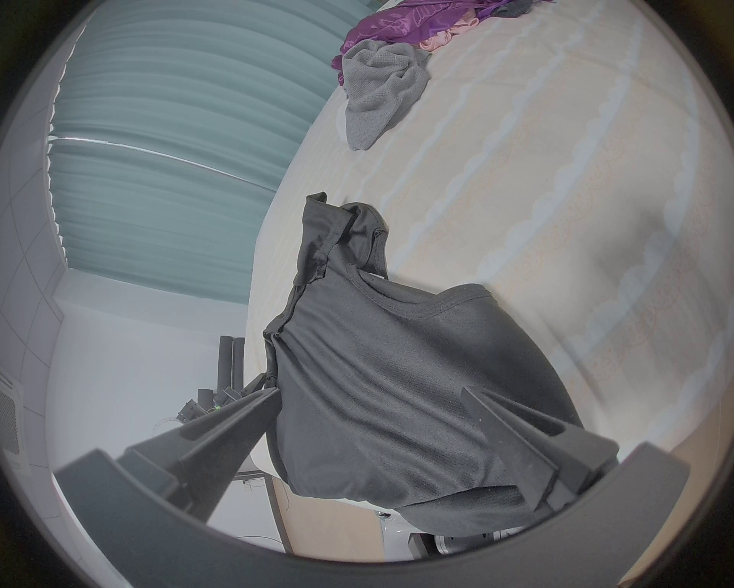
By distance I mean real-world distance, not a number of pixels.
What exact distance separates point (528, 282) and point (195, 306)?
285.9cm

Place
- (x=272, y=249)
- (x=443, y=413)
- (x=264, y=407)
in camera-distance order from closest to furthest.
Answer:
(x=264, y=407), (x=443, y=413), (x=272, y=249)

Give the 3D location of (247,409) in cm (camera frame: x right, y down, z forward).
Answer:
(-4.7, 4.5, 6.4)

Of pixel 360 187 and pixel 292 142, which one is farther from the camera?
pixel 292 142

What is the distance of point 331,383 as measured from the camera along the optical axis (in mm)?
238

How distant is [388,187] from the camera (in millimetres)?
231

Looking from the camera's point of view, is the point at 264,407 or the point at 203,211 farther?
the point at 203,211

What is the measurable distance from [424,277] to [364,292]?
0.200 ft

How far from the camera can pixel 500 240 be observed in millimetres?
123

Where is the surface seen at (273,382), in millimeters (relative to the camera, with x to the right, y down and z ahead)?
(-219, 207, 417)

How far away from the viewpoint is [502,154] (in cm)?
12.3

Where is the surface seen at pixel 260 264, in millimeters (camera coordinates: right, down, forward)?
(-526, -149, 905)

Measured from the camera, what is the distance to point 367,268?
0.229m

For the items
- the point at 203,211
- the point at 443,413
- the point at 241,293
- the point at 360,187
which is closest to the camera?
the point at 443,413

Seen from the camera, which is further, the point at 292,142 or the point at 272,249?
the point at 292,142

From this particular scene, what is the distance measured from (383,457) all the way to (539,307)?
0.572ft

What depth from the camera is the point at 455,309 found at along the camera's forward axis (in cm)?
11.7

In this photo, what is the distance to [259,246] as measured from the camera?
3.785 ft

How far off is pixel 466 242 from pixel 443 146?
119 millimetres

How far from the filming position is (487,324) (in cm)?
10.4

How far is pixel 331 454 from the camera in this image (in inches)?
8.40

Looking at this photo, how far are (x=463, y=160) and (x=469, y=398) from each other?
0.194 m

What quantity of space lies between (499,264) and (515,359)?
6.6 cm
